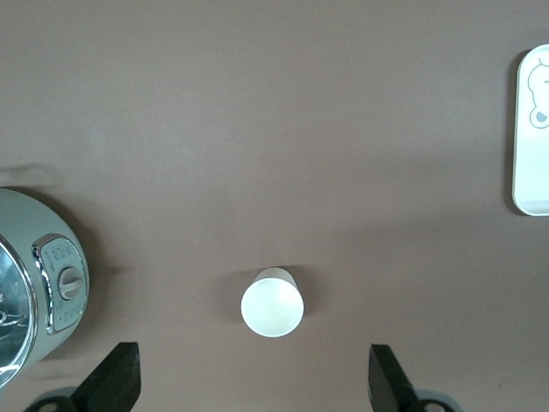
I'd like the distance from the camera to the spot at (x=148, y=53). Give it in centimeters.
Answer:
around 52 cm
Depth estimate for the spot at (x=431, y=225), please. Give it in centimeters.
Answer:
around 54 cm
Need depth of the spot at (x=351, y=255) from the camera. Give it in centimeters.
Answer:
around 55 cm
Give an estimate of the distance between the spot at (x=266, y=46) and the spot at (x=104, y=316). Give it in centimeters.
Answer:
around 45 cm
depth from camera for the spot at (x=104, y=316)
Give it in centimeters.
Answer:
around 57 cm
